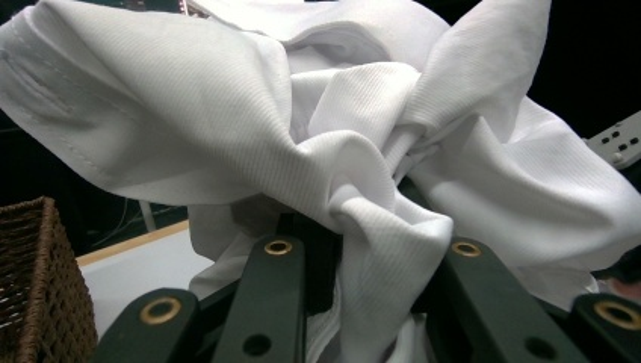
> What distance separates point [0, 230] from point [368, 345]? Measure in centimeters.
36.3 centimeters
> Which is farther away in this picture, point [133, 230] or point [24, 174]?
Point [133, 230]
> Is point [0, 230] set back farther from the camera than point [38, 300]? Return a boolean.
True
